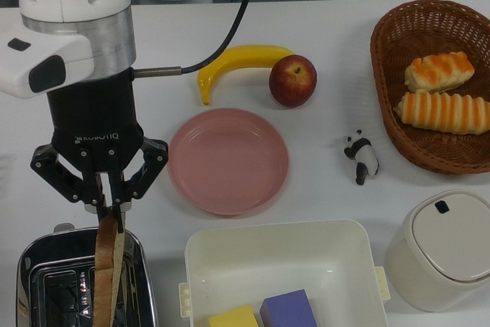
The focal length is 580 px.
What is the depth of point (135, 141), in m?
0.537
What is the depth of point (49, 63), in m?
0.432
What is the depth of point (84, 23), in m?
0.436
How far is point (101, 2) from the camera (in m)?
0.435
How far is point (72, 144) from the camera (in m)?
0.533
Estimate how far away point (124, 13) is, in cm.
45.6
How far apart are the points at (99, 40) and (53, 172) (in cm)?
15.3
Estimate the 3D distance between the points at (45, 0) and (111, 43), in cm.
5.7
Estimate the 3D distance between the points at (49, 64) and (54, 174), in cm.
14.1
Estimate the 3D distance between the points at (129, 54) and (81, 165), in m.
0.119
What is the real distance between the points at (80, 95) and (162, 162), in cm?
10.7
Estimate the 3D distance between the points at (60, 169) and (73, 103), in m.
0.096
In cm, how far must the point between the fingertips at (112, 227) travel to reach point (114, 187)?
5.9
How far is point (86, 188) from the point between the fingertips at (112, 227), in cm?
6.2
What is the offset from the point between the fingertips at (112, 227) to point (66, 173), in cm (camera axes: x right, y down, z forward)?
-3.8, -5.3, -4.4
